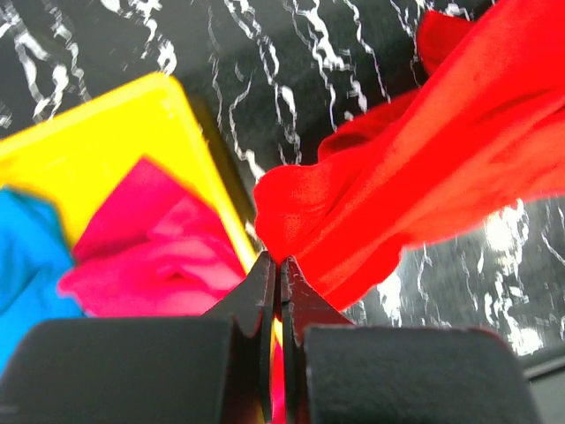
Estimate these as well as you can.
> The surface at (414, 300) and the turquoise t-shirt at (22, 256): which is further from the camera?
the surface at (414, 300)
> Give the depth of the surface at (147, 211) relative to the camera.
350mm
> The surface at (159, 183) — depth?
347mm
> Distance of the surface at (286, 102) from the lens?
346mm
